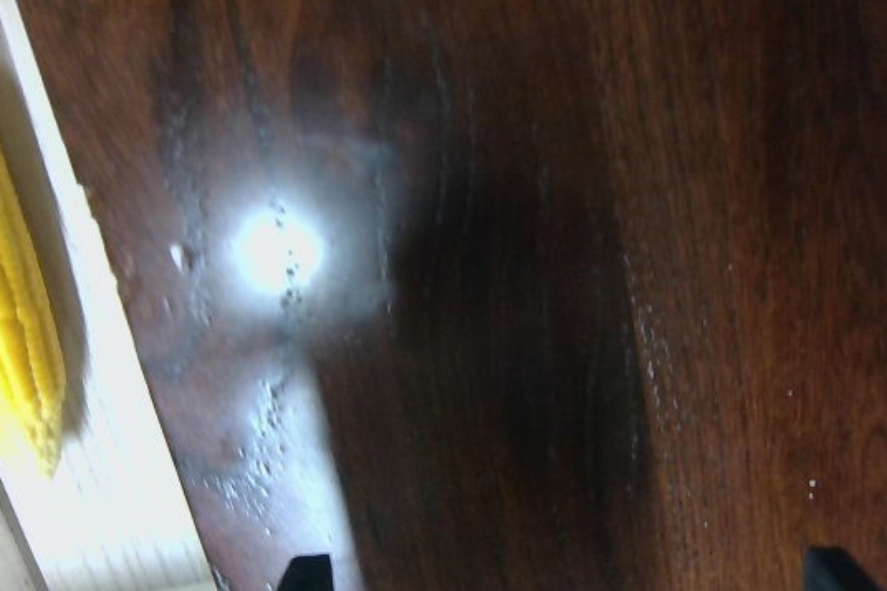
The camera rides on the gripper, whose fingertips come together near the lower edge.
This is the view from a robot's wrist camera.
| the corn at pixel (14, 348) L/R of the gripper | left |
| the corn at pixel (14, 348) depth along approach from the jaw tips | 0.120 m |
